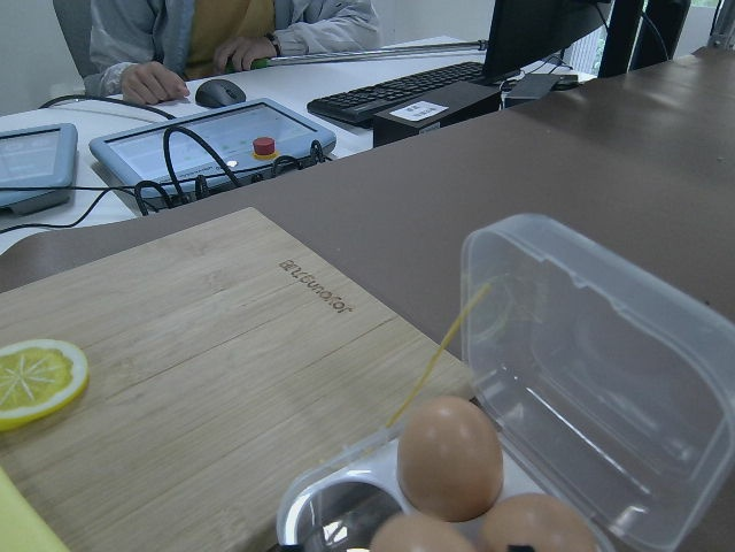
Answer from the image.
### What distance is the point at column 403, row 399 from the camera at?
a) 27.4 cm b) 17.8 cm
a

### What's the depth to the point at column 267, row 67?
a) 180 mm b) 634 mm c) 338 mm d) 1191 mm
d

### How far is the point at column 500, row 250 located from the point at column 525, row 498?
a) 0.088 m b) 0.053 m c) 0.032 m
a

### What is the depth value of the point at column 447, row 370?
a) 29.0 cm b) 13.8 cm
a

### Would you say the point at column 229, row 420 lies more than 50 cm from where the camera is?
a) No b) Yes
a

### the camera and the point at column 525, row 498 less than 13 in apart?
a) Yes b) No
a

